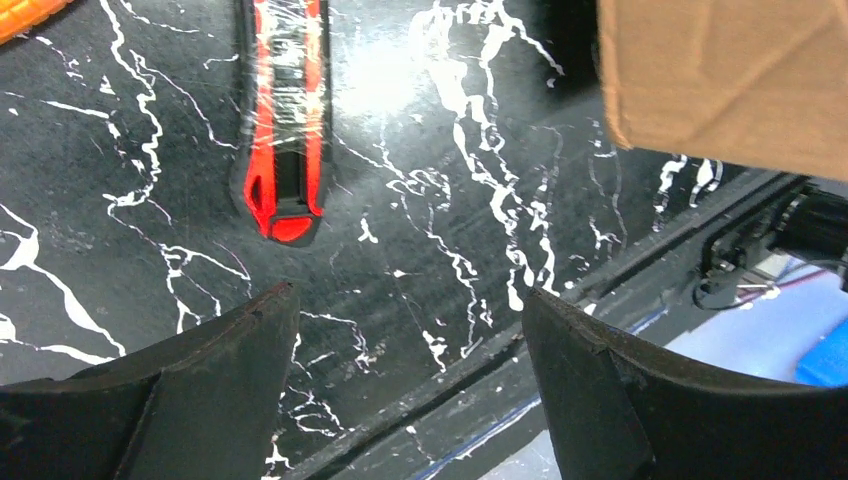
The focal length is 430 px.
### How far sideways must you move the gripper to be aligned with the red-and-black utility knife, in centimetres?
left: 5.4

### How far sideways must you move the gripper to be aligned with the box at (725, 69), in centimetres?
right: 11.9

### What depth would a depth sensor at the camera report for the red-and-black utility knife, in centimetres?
17.8

